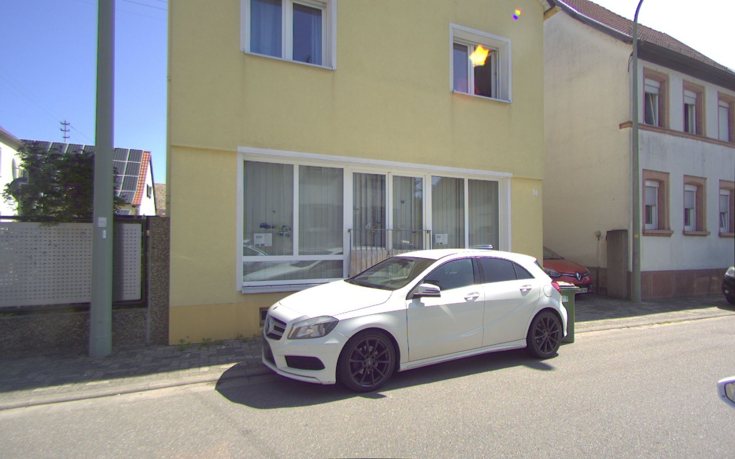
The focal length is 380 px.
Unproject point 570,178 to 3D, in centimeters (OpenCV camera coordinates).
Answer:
(624, -163, 1171)

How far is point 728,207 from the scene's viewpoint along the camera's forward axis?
12.5 meters

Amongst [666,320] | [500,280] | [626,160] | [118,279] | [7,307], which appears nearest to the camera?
[500,280]

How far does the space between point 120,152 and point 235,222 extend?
3096 cm

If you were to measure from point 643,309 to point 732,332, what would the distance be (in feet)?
7.14

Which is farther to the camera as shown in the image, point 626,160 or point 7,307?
point 626,160

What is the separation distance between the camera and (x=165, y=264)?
5.65m

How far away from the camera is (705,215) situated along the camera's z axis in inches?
462

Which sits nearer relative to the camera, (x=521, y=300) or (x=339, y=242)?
(x=521, y=300)

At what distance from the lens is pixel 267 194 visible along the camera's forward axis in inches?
257

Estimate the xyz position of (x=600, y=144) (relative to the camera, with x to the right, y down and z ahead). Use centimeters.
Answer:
(661, -242, 1085)

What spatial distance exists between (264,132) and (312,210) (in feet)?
5.13

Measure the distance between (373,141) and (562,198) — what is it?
7933 millimetres

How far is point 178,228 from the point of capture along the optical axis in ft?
18.5

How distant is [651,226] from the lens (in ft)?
34.5

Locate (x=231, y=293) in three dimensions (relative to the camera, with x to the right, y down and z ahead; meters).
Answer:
(-2.17, 0.93, 5.89)

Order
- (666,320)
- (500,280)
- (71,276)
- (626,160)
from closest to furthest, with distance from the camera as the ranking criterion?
1. (500,280)
2. (71,276)
3. (666,320)
4. (626,160)

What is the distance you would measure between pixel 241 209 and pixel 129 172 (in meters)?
28.5

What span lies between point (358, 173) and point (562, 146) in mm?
8055

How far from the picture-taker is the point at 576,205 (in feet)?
37.9

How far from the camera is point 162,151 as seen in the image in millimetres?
6034

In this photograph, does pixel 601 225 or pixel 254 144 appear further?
pixel 601 225

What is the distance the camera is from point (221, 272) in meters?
5.87
